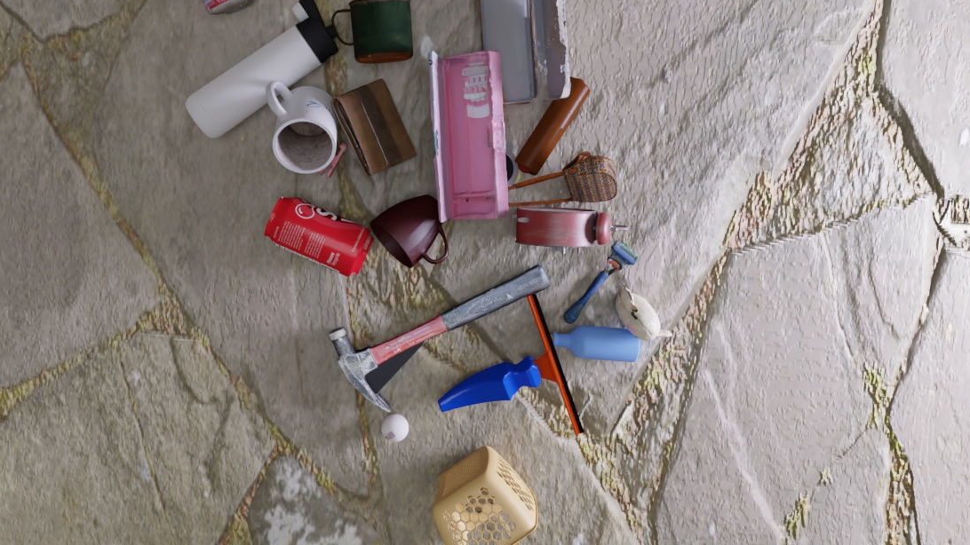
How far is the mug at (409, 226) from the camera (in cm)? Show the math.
Opposite edges: (370, 227), (438, 209)
Physical size ≈ 9.8 cm
Apparent size = √((438 − 370)² + (227 − 209)²) = 70 px
Focal length ≈ 820 px
Distance from the camera = focal length × physical size / apparent size = 820 × 9.8 / 70 = 114.8 cm
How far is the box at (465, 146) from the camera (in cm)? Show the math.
Opposite edges: (465, 53), (475, 219)
Physical size ≈ 22.6 cm
Apparent size = √((475 − 465)² + (219 − 53)²) = 166 px
Distance from the camera = focal length × physical size / apparent size = 820 × 22.6 / 166 = 111.6 cm
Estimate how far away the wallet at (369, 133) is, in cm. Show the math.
Opposite edges: (357, 87), (391, 167)
Physical size ≈ 12.1 cm
Apparent size = √((391 − 357)² + (167 − 87)²) = 87 px
Distance from the camera = focal length × physical size / apparent size = 820 × 12.1 / 87 = 114.0 cm
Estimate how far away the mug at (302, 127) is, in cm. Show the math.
Opposite edges: (302, 86), (302, 174)
Physical size ≈ 11.9 cm
Apparent size = 174 − 86 = 88 px
Distance from the camera = focal length × physical size / apparent size = 820 × 11.9 / 88 = 110.9 cm
